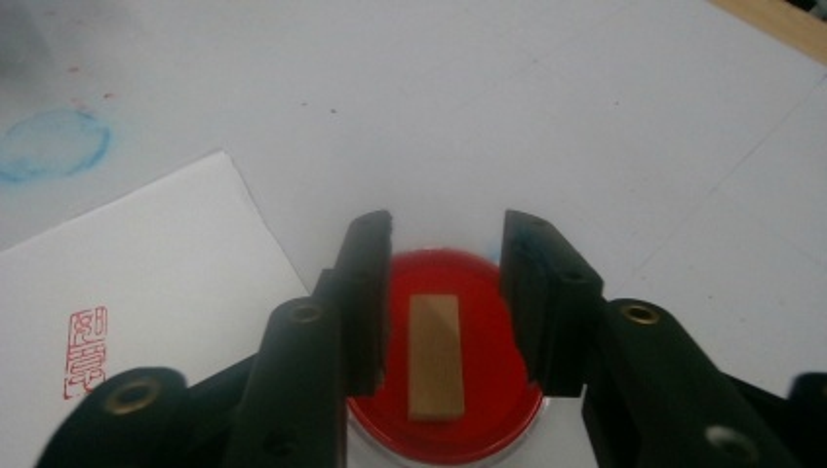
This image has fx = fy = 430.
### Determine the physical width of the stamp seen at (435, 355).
1.5 centimetres

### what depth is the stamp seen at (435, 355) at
12.3 centimetres

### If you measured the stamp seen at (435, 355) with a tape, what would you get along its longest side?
3.6 centimetres

